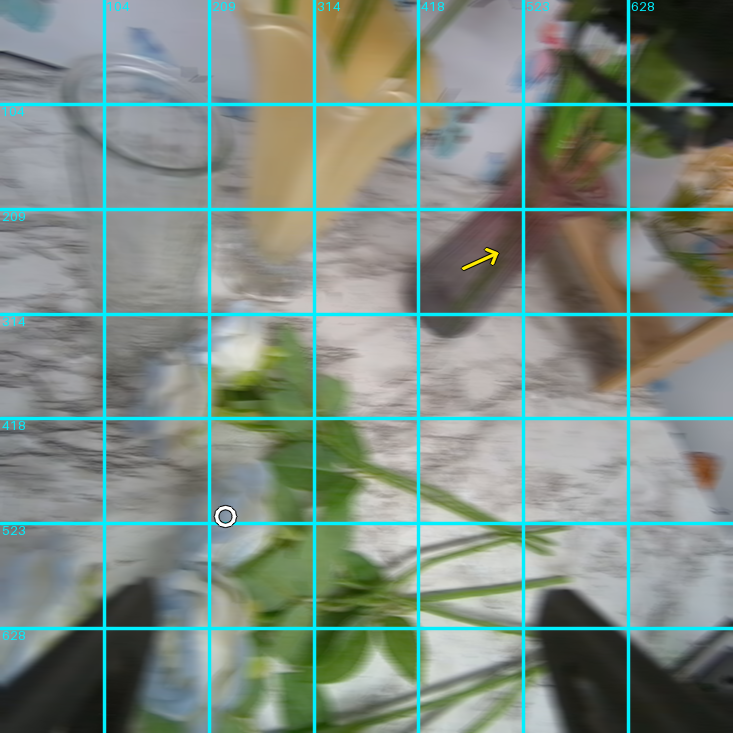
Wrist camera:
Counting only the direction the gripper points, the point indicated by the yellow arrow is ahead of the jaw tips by 13.9 inches.
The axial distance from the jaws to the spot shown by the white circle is 5.0 inches.
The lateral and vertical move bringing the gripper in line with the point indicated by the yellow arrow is 5.9 inches right and 0.1 inches up.
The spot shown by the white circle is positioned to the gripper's left.
